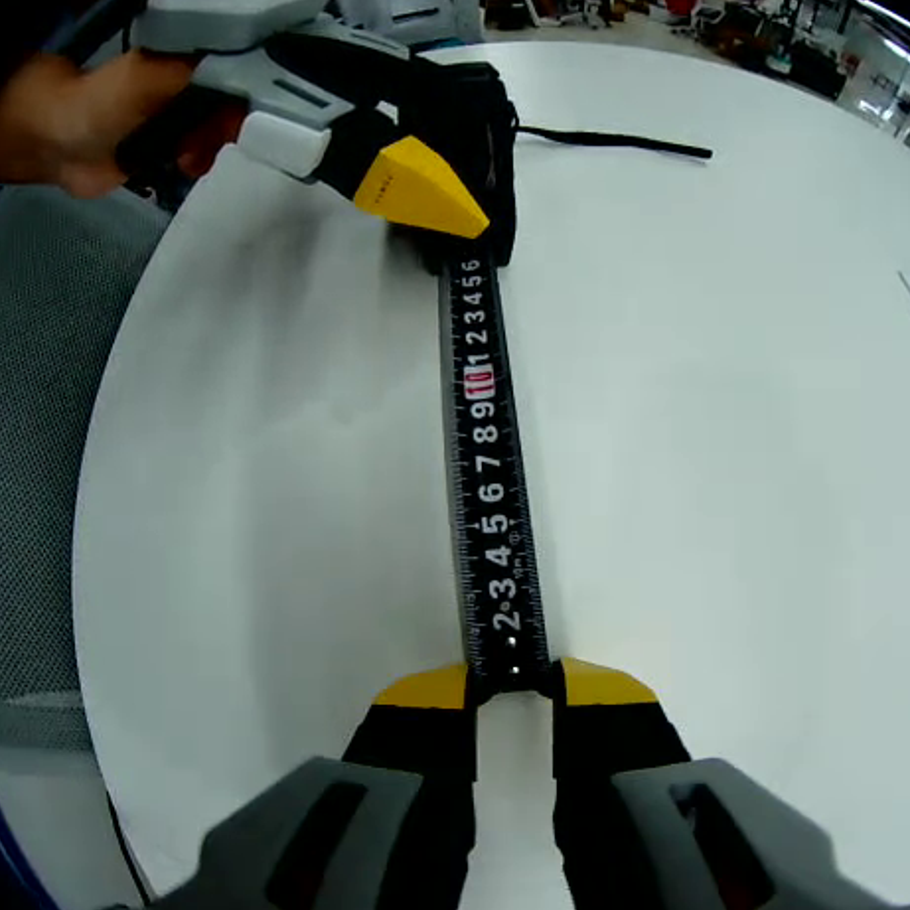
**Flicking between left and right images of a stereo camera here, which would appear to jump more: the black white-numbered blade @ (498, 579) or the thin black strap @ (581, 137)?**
the black white-numbered blade

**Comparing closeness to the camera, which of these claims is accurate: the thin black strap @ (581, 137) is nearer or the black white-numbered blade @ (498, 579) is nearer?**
the black white-numbered blade is nearer

